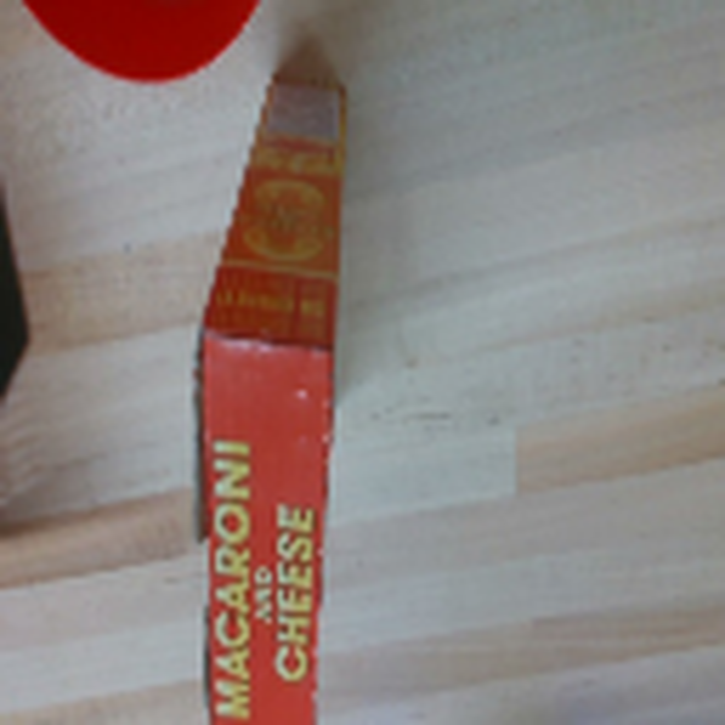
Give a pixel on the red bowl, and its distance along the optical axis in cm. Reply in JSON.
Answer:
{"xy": [138, 31], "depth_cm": 27.3}

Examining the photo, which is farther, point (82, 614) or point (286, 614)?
point (82, 614)

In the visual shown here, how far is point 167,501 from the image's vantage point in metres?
0.403

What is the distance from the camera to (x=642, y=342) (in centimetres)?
36.9

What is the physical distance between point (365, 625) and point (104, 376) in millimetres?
195

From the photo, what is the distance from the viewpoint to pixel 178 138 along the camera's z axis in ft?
1.067

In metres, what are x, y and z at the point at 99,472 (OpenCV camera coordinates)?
(-0.148, 0.047, 0.395)

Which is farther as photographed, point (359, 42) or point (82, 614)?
point (82, 614)

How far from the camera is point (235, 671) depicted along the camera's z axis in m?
0.222

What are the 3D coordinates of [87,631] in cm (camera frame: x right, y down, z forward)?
(-17.2, 12.6, 43.9)

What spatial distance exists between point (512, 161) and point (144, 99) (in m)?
0.171

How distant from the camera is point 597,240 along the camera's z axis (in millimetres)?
348

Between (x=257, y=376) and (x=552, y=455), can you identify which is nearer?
(x=257, y=376)

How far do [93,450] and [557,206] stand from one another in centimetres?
26.5

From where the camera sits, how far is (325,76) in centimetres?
31.5

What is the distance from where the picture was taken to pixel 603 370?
0.375 metres

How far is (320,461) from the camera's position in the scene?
0.189m

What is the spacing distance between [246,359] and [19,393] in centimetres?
24.8
